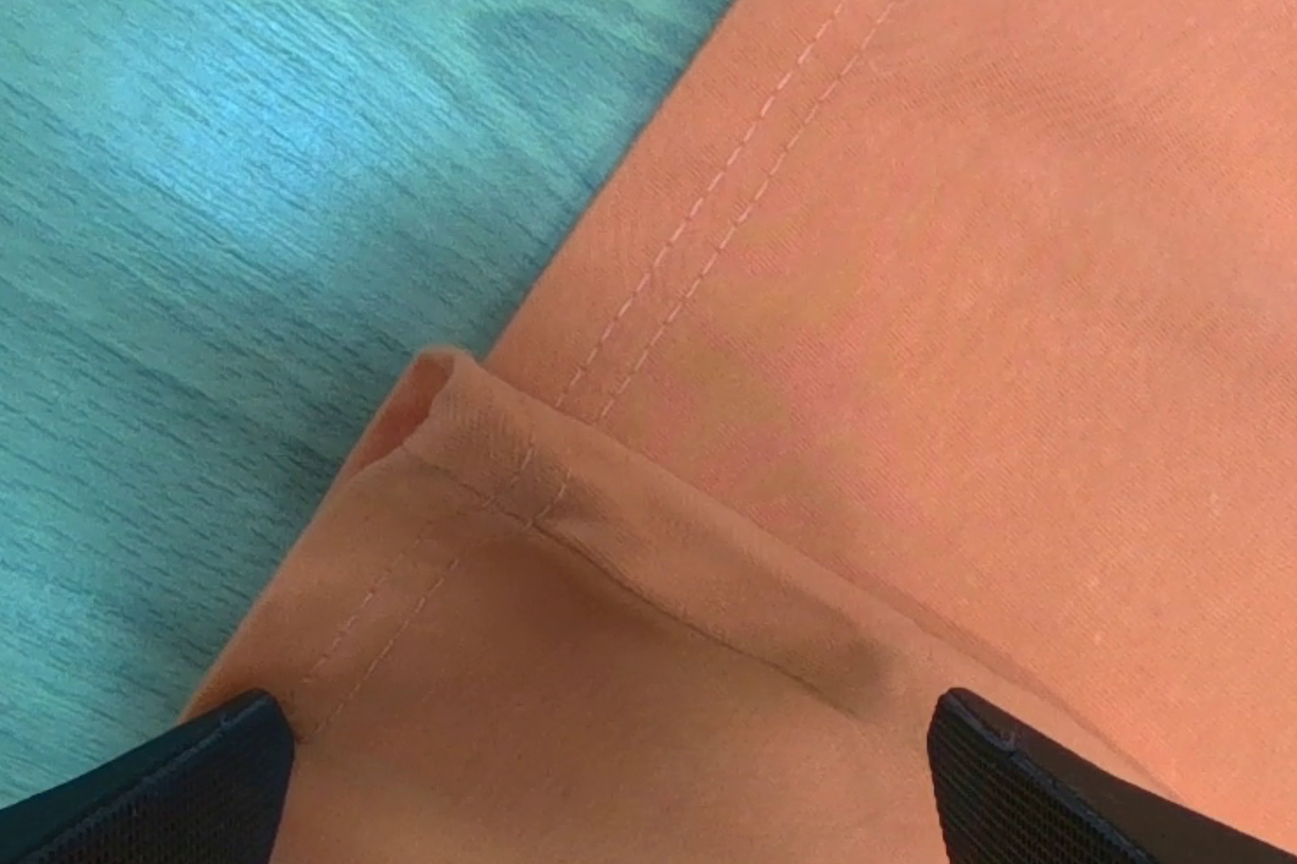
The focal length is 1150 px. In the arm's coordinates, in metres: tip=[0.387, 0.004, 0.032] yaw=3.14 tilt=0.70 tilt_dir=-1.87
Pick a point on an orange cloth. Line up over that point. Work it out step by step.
Orange cloth: at (1132, 357)
Where the gripper would land: (585, 690)
Offset right in the picture: about 0.085 m
Offset up in the picture: about 0.046 m
Picture right, in the arm's axes = (cos(yaw), sin(yaw)) = (cos(3.14), sin(3.14)) = (-1.000, 0.002)
Picture up, in the arm's axes = (-sin(yaw), cos(yaw)) = (-0.002, -1.000)
Move = offset right * picture right + offset up * picture up = 0.085 * (-1.000, 0.002) + 0.046 * (-0.002, -1.000) = (-0.085, -0.046) m
New position = tip + move = (0.387, 0.004) + (-0.085, -0.046) = (0.302, -0.042) m
Distance to move = sqrt((-0.085)^2 + (-0.046)^2) = 0.097 m
Lined up before moving (within 0.02 m)? 0.097 >= 0.02, so no
